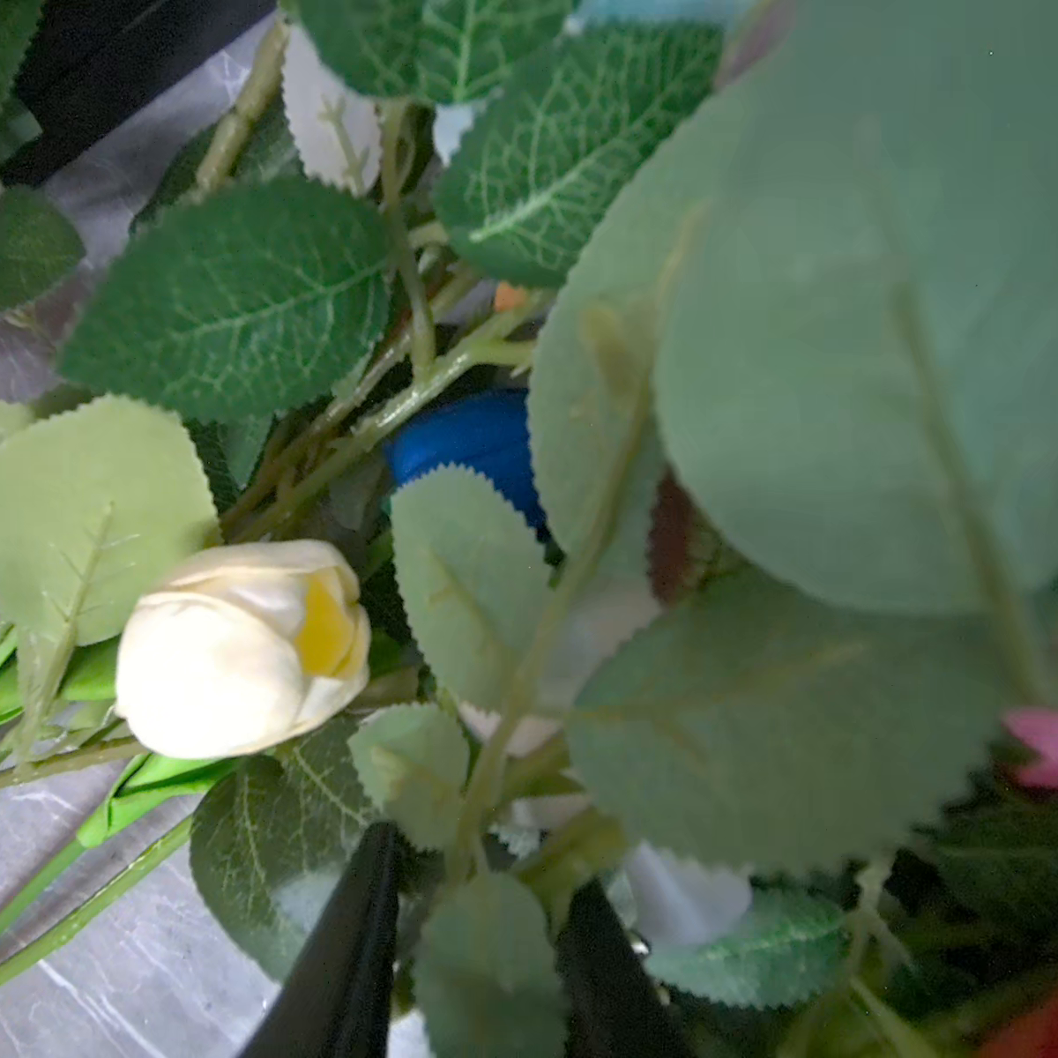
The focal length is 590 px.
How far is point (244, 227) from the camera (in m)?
0.067
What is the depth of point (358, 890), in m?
0.077
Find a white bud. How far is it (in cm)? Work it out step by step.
Position in the image: (242, 659)
Opposite edges: (117, 662), (370, 638)
Size in the image = sqrt((370 - 117)^2 + (662 - 638)^2) = 254 px
Actual size ≈ 4.1 cm
Distance from the camera = focal length * actual size / size in the image = 590 * 4.1 / 254 = 9.5 cm
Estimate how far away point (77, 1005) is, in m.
0.183
